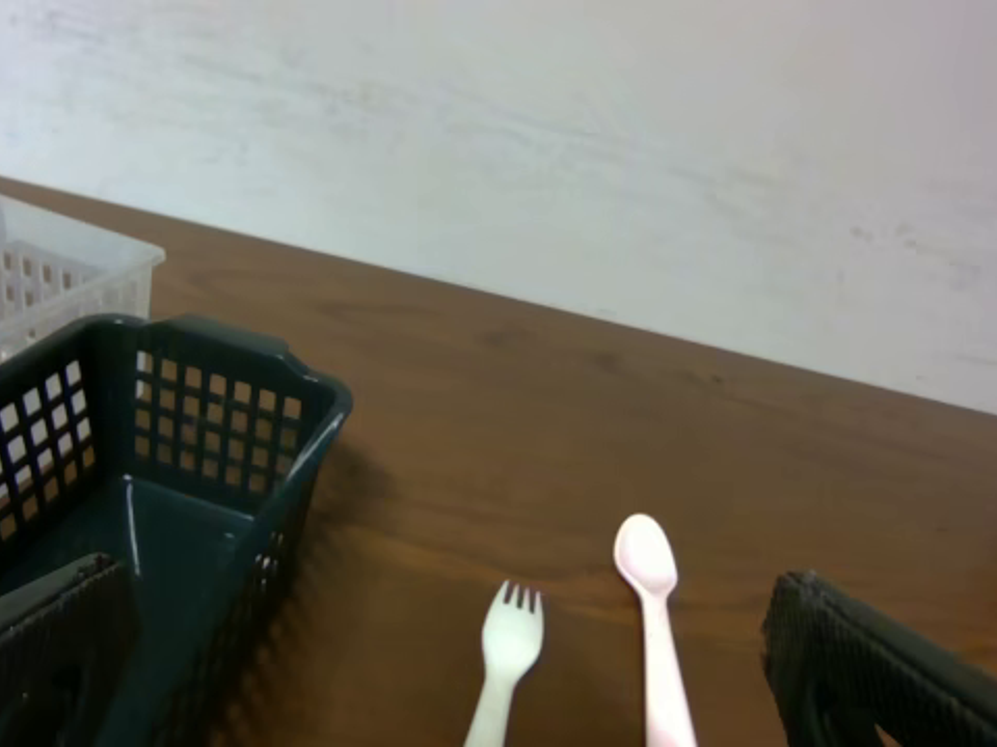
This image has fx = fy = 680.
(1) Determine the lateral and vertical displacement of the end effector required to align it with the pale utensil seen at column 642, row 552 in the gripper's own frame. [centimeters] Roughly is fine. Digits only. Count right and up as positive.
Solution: (10, -16)
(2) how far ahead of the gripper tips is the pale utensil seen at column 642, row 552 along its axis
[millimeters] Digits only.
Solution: 209
